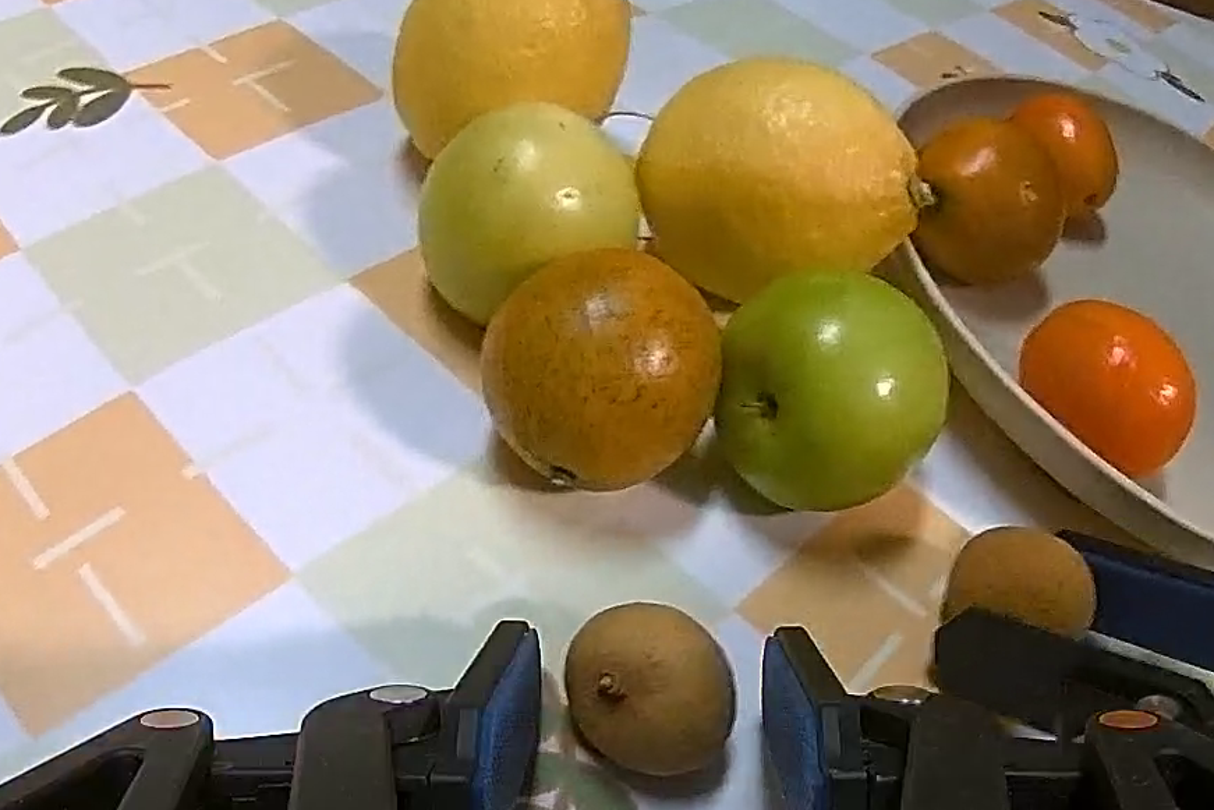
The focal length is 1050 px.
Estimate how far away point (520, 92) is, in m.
0.216
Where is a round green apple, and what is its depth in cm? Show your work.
Pixel: (836, 370)
Edge pixels: (832, 272), (832, 509)
Apparent size = 509 - 272 = 237 px
True size ≈ 4.4 cm
Depth = focal length × true size / apparent size = 1050 × 4.4 / 237 = 19.5 cm
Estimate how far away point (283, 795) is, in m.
0.093
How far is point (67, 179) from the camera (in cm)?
22.3
